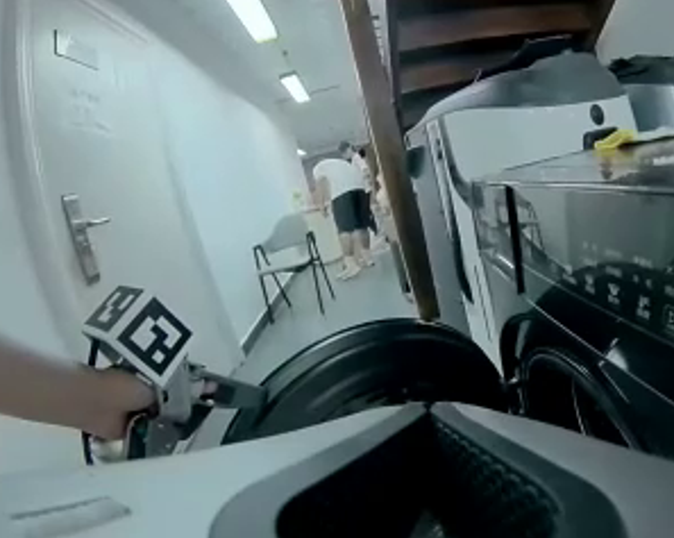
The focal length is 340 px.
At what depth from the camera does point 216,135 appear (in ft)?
9.392

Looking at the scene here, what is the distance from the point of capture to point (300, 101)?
4240mm

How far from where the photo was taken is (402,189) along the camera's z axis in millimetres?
1780

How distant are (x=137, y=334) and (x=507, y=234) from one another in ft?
1.237

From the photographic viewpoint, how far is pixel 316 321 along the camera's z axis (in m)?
2.635

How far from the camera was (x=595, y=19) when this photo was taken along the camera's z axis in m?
1.172

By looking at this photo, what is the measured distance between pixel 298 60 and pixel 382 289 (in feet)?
9.384

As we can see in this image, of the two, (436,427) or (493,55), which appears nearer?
(436,427)

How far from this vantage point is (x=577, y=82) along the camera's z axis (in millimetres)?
578

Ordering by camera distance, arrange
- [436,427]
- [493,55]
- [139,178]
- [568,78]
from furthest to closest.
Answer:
1. [139,178]
2. [493,55]
3. [568,78]
4. [436,427]

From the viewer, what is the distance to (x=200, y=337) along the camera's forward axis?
2.114 m

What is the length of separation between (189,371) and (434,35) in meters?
1.635

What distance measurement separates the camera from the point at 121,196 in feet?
5.492

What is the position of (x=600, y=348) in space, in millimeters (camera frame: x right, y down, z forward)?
(200, 68, 213)

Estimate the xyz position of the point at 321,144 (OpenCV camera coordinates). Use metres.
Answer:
(-0.249, -1.612, 4.384)

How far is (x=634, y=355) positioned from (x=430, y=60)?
1796mm

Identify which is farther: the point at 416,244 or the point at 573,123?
the point at 416,244
